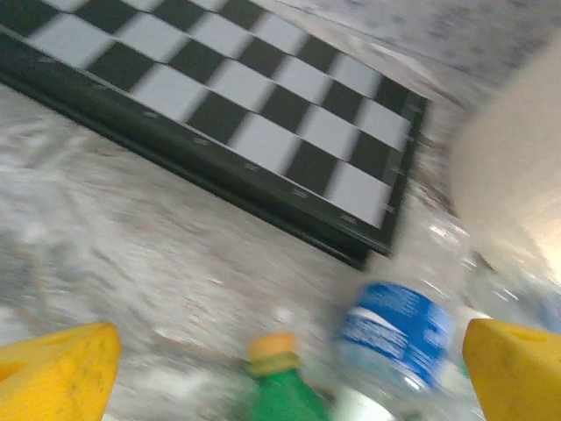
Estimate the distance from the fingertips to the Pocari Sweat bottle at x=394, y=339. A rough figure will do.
Something like 13 centimetres.

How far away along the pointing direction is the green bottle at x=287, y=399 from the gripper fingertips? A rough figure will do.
I'd say 5 centimetres.

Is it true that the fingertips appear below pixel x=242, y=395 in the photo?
No.

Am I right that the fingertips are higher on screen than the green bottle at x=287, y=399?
Yes.

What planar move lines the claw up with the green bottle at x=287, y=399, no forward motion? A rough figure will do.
0 centimetres to the left and 10 centimetres down, then it's aligned.

